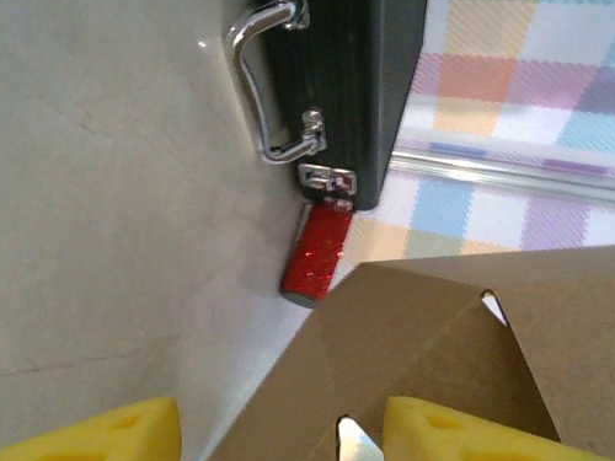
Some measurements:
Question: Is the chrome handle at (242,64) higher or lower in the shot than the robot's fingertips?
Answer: higher

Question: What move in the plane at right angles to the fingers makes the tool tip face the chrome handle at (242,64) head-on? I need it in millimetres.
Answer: 18 mm left, then 47 mm up

